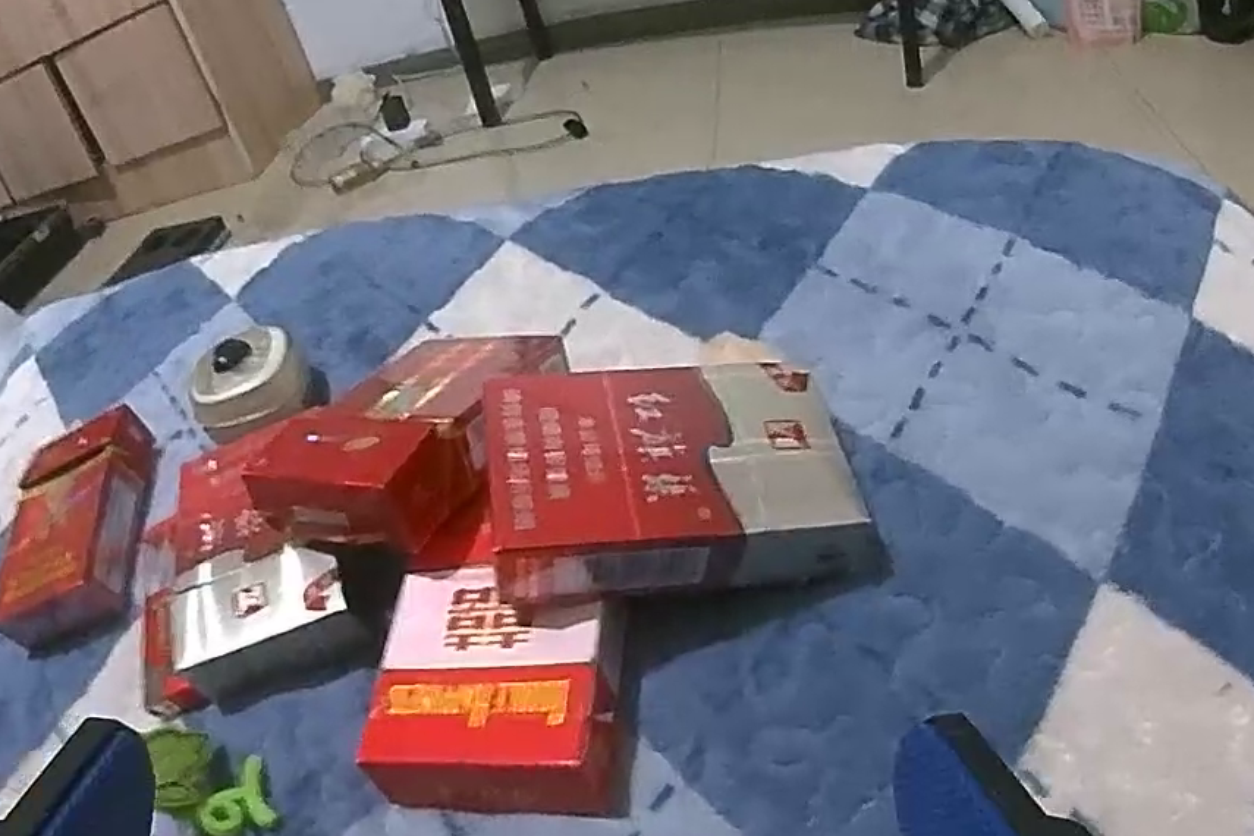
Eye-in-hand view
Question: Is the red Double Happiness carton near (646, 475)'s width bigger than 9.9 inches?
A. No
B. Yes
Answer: A.

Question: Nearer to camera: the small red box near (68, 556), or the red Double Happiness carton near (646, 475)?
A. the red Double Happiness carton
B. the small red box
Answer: A.

